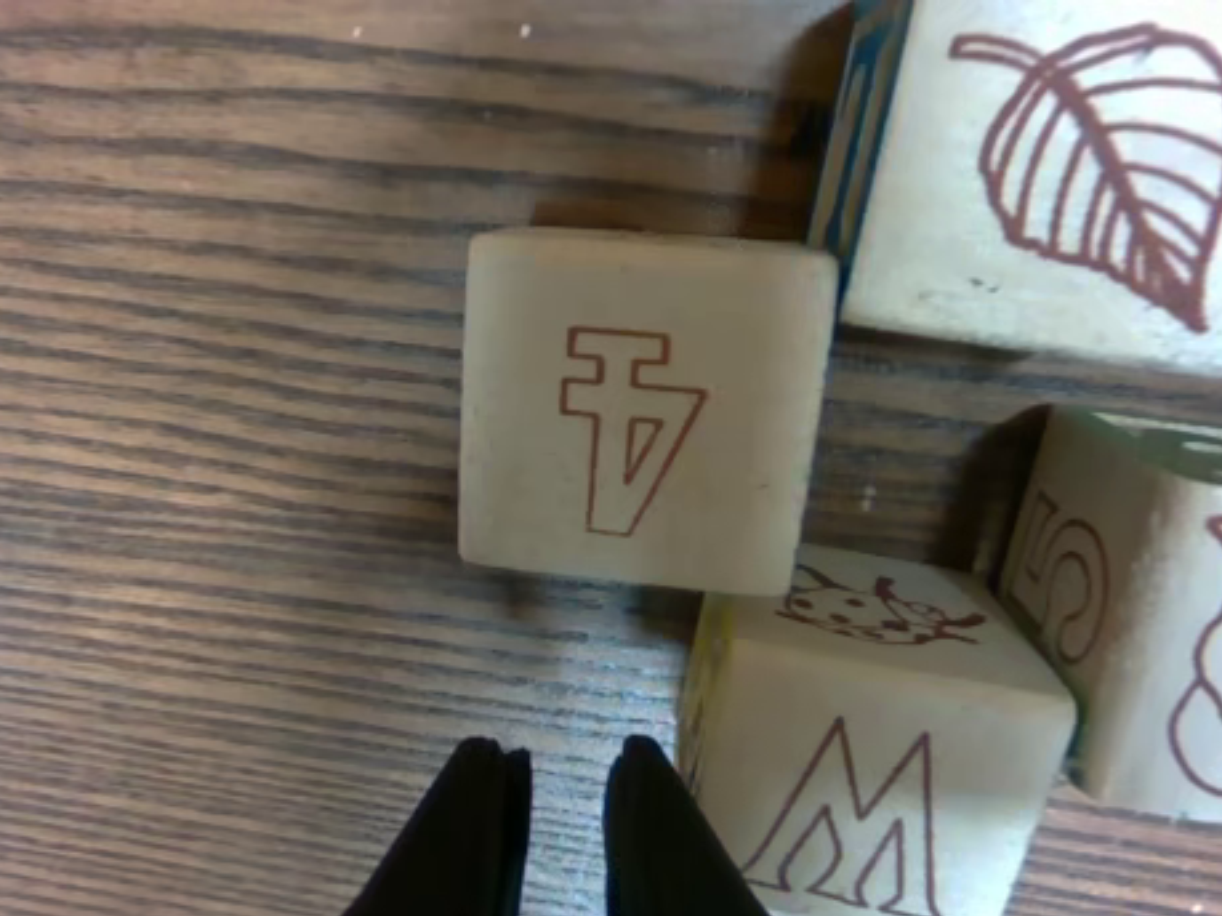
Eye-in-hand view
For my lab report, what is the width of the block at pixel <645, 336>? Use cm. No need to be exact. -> 3 cm
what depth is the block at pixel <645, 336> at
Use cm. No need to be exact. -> 7 cm
